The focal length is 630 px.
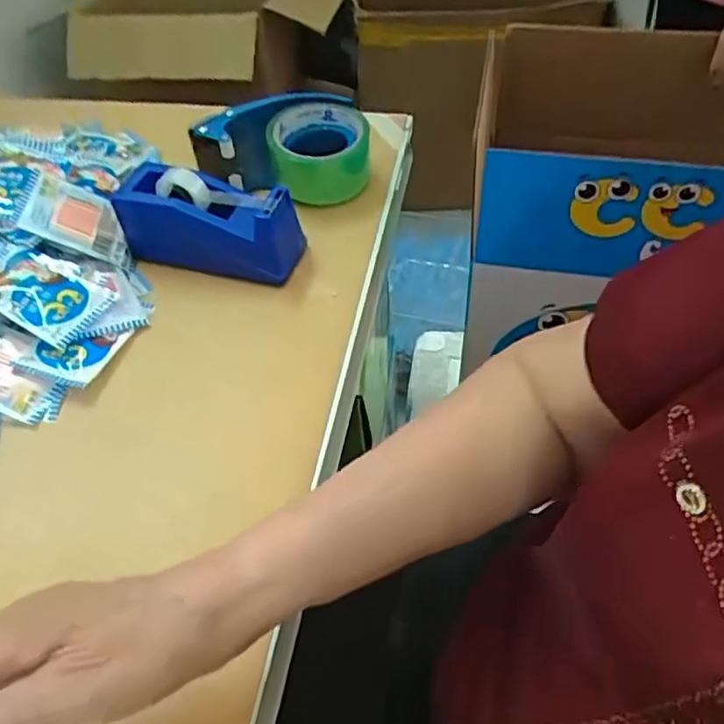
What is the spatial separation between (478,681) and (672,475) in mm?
284

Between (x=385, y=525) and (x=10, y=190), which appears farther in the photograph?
(x=10, y=190)

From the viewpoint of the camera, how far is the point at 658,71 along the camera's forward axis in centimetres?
55.5

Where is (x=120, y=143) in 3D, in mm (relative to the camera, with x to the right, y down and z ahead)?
(-259, -234, 679)

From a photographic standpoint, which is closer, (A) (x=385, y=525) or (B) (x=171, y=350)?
(A) (x=385, y=525)

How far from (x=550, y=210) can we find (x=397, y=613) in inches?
12.79

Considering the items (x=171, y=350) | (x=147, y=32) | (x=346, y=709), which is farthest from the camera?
(x=147, y=32)

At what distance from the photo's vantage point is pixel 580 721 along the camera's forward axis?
0.300 meters

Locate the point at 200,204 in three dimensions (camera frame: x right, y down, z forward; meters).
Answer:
(-0.132, -0.129, 0.518)

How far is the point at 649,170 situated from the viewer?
0.445 meters

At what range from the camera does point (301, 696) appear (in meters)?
0.465

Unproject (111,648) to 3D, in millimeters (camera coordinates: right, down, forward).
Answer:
(-96, 110, 243)

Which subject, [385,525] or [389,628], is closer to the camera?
[385,525]

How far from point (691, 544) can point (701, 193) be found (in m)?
0.303

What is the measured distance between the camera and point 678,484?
24.6 centimetres

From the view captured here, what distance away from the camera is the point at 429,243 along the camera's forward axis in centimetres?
124.2

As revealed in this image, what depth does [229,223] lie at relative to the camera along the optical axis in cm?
51.1

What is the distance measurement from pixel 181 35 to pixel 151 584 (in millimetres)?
1215

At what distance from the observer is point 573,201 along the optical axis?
0.475 metres

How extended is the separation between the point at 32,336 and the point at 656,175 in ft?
1.552

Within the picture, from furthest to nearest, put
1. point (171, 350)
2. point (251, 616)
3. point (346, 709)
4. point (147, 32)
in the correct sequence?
1. point (147, 32)
2. point (171, 350)
3. point (346, 709)
4. point (251, 616)

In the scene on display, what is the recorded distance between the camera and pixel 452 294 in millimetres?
1140

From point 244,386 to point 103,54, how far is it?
113.6cm
